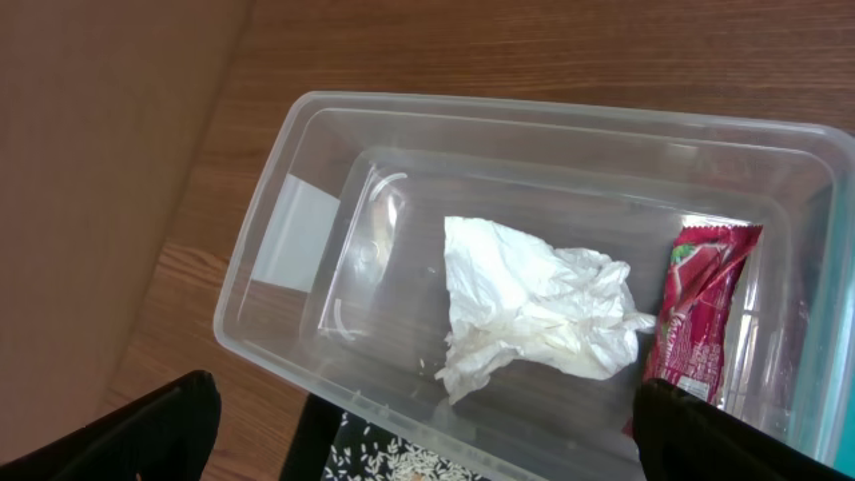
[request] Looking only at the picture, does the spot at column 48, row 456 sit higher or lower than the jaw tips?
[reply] Lower
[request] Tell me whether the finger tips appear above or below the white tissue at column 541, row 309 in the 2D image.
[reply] Below
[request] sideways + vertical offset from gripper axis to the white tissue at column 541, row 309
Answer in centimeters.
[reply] Right 7.1 centimeters and down 8.5 centimeters
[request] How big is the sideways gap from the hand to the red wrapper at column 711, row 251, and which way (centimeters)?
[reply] Right 16.7 centimeters
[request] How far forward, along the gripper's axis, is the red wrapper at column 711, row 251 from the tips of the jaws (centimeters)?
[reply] 15.5 centimeters
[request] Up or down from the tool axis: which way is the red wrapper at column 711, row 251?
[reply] Down
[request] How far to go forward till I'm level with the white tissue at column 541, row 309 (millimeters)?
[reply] 154 millimeters
